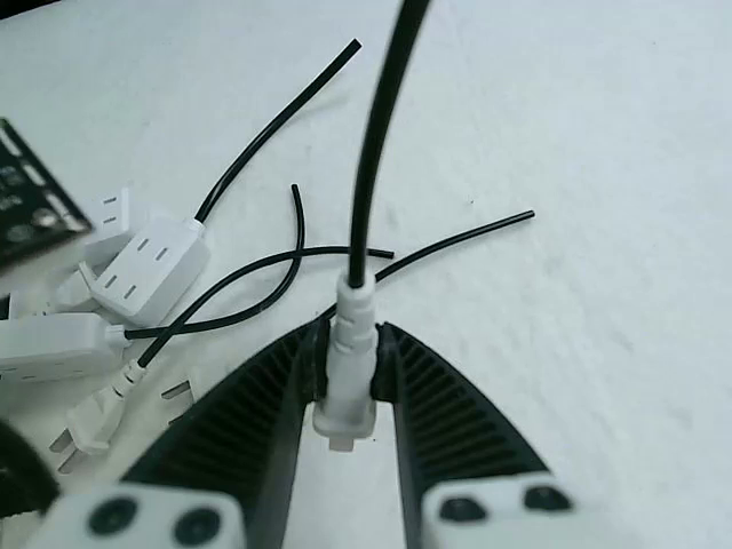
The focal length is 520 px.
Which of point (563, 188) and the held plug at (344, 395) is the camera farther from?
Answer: Looks like point (563, 188).
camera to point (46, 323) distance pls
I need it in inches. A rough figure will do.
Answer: 9 in.
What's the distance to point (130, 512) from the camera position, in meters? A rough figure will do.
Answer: I'd estimate 0.07 m.
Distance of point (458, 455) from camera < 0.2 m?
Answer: Yes
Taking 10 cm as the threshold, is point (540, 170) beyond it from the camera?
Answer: Yes
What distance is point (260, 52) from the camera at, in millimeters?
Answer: Maybe 308 mm.
